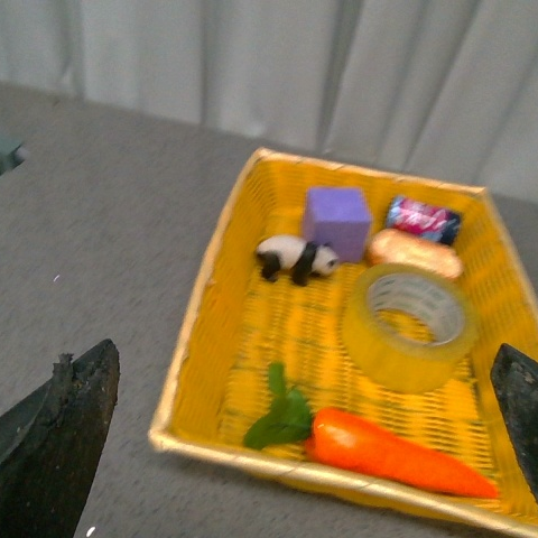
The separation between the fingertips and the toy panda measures 0.349 m.
